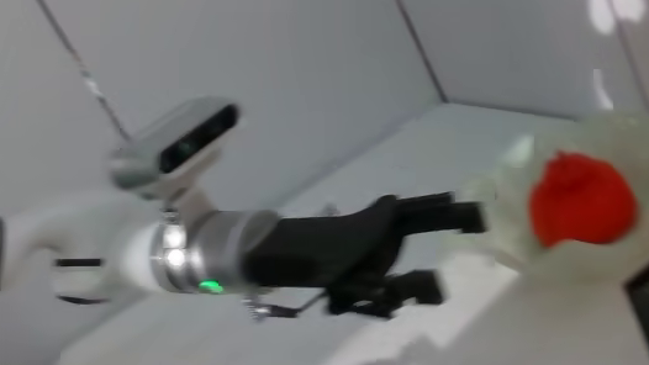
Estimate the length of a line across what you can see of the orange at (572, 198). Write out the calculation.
True size: about 8.4 cm
Opposite edges: (529, 201), (633, 194)
Size in pixels = sqrt((633 - 529)^2 + (201 - 194)^2) = 104 px
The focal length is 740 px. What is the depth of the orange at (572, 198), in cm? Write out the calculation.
Distance = focal length * true size / size in pixels = 740 * 8.4 / 104 = 59.8 cm
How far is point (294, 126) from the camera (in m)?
1.003
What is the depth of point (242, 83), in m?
0.965
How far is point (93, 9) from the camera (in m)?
0.880
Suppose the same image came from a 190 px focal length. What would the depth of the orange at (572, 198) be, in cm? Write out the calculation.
Distance = focal length * true size / size in pixels = 190 * 8.4 / 104 = 15.3 cm
